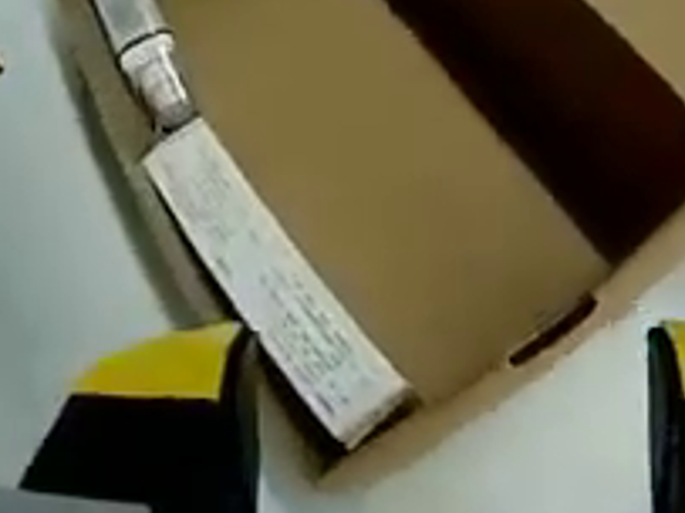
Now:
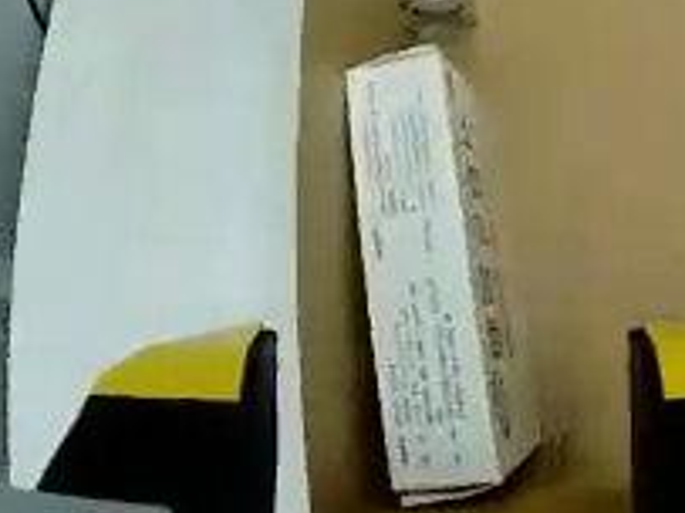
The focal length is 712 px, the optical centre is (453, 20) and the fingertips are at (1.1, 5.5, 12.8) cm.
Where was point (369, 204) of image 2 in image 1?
[201, 238]
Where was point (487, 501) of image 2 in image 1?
[408, 406]
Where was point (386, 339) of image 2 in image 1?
[262, 322]
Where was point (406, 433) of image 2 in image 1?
[318, 387]
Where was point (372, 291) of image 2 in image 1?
[235, 299]
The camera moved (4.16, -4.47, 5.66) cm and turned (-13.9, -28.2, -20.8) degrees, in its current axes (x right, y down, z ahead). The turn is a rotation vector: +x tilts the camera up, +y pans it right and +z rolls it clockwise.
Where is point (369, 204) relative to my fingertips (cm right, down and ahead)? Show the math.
Same point in image 1: (201, 238)
Lens distortion: large, but it mostly cancels out here
Without the rotation = (201, 238) rotated by (13.9, 28.2, 20.8) degrees = (534, 19)
Disparity in y = 19 - 204 = -185 px
Pixels from centre = 19 - 20 = -1 px
Depth = (focal length · move down - pixels from centre · move ahead) / disparity = (712 · (-4.47) - (-1) · 5.66) / (-185) = (-3182.64 - (-5.66)) / (-185) = -3176.98 / (-185) = 17.2 cm
Right of the camera = (x - centre x) · depth / focal length = (369 - 453) · 17.2 / 712 = -2.0 cm
Down from the camera = (y - centre y) · depth / focal length = (204 - 20) · 17.2 / 712 = 4.4 cm
From the fingertips = (right, down, depth) - fingertips = (-2.0, 4.4, 17.2) - (1.1, 5.5, 12.8) = (-3.1, -1.1, 4.4) cm
Would closing now pinch that exact spot? no
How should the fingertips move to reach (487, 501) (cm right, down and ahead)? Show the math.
Same point in image 1: (408, 406)
Lens distortion: too large to triangulate
Depth by eye ≈ 15.1 cm
Right of the camera ≈ 0.9 cm
Down from the camera ≈ 12.2 cm
From the fingertips = (right, down, depth) - fingertips = (0.9, 12.2, 15.1) - (1.1, 5.5, 12.8) = (-0.2, 6.7, 2.3) cm
Would closing now pinch that exact spot? no
